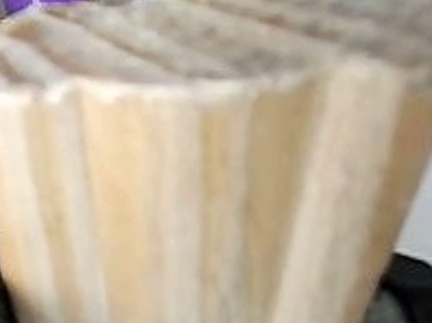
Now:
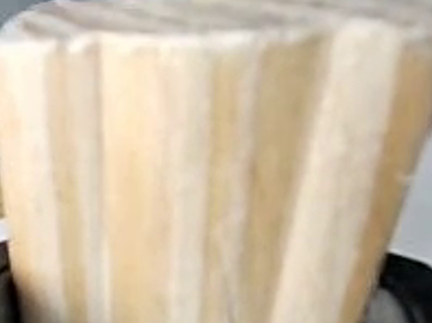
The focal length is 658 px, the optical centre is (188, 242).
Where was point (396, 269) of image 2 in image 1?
on the gripper
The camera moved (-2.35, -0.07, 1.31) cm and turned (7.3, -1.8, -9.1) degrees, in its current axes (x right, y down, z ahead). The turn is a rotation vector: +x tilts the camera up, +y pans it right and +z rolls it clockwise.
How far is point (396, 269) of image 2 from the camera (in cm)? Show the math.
Same point in image 1: it moves with the camera, so can't triangulate
Depth ≈ 7.6 cm
